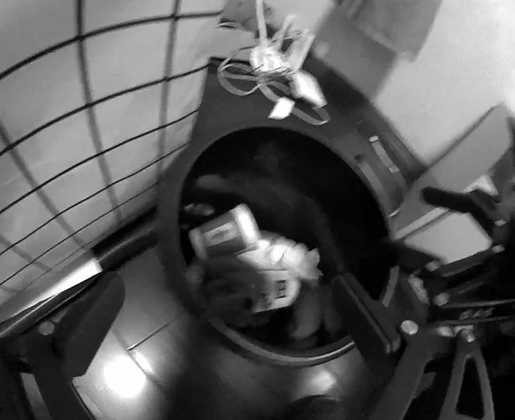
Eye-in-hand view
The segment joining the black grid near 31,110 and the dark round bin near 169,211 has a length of 12cm.
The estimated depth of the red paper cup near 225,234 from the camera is 32cm.
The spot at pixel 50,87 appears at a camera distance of 6cm.
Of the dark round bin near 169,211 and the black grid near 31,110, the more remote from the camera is the dark round bin.
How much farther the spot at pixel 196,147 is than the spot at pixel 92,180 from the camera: 7cm.
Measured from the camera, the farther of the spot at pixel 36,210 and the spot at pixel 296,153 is the spot at pixel 296,153.
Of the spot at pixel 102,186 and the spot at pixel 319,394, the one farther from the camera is the spot at pixel 319,394.
